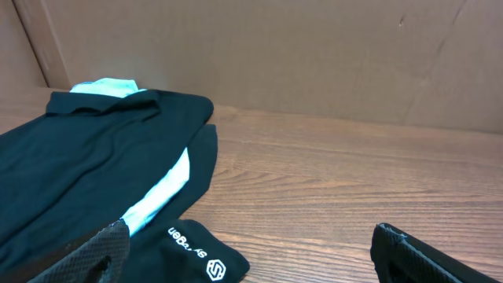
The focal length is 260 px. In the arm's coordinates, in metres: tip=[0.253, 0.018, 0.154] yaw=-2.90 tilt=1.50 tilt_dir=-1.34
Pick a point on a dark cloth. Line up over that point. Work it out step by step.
Dark cloth: pixel (88, 156)
Spot straight below the gripper: below the picture
Gap right in the picture ≈ -0.224 m
Gap up in the picture ≈ 0.245 m
Picture right, in the arm's axes = (cos(yaw), sin(yaw)) = (cos(-2.90), sin(-2.90)) = (-0.971, -0.239)
Picture up, in the arm's axes = (-sin(yaw), cos(yaw)) = (0.239, -0.971)
Move = gap right × picture right + gap up × picture up = -0.224 × (-0.971, -0.239) + 0.245 × (0.239, -0.971) = (0.276, -0.184) m
New position = tip + move = (0.253, 0.018) + (0.276, -0.184) = (0.529, -0.166) m
Length of the move = √(0.276² + (-0.184)²) = 0.332 m
Lined up before the move (within 0.02 m)? 0.332 ≥ 0.02, so no
